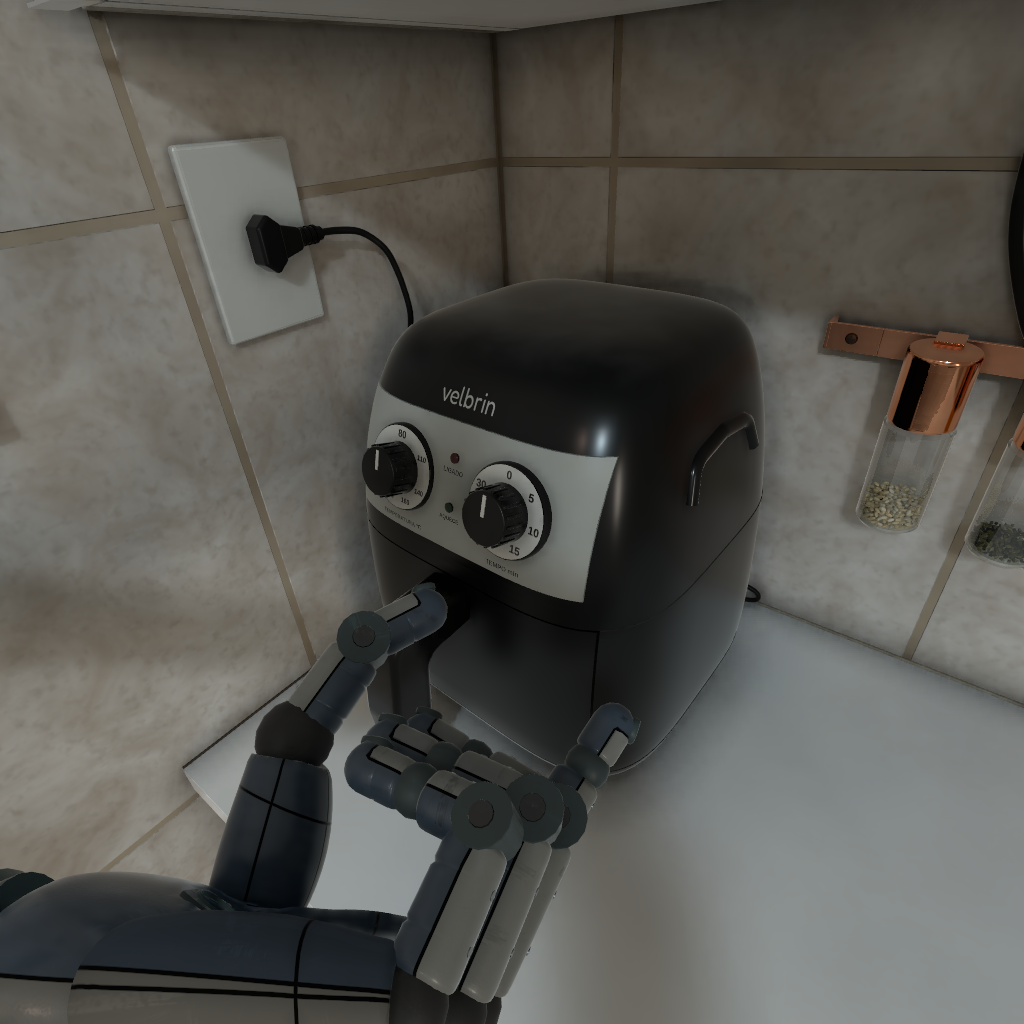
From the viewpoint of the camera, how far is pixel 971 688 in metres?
0.557

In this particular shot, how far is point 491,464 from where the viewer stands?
385 mm

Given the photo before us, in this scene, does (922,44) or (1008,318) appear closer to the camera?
(922,44)

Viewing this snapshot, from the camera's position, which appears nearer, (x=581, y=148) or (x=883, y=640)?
(x=581, y=148)

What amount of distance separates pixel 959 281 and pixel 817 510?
0.715ft

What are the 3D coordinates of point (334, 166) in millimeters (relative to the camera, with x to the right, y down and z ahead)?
(-137, -267, 469)

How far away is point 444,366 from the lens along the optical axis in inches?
16.40

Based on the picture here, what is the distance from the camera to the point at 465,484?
0.407 metres

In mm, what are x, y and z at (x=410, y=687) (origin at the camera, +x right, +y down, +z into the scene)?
(-71, 123, 424)

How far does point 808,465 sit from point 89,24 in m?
0.594

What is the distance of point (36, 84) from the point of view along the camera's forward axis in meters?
0.322

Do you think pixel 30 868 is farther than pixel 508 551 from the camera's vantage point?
Yes

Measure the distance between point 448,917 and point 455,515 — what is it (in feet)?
1.023

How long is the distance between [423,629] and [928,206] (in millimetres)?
459

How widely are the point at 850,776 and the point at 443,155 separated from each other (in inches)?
25.02

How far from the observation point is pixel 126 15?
1.123ft

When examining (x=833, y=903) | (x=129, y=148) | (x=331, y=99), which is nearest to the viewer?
(x=129, y=148)

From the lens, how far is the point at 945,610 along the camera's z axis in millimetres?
542

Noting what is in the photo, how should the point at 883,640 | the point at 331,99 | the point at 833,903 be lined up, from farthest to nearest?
the point at 883,640 → the point at 331,99 → the point at 833,903

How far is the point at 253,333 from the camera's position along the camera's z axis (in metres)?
0.452

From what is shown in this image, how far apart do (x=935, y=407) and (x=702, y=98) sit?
29.3cm

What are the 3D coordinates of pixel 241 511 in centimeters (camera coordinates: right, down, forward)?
(-22.2, 0.0, 49.8)

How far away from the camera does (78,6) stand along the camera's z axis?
29.8 centimetres
